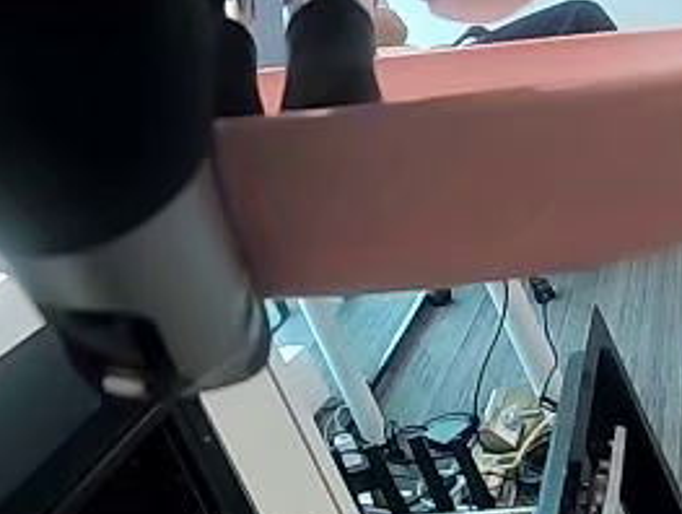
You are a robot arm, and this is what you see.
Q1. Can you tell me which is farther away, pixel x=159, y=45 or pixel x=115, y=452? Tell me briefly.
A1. Pixel x=115, y=452 sits farther back.

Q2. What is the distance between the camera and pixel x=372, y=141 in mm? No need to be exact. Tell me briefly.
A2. Pixel x=372, y=141 sits about 78 millimetres away.

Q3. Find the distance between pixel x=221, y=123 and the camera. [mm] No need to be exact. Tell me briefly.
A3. It's roughly 79 millimetres from the lens.

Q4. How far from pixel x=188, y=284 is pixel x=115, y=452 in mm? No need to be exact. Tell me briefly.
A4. Just about 503 millimetres.

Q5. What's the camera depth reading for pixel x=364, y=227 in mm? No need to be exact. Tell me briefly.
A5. About 83 millimetres from the camera.

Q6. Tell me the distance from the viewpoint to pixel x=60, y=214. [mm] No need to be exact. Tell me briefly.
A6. About 65 millimetres.

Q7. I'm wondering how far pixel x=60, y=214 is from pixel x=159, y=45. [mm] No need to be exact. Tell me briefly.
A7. Close to 18 millimetres.

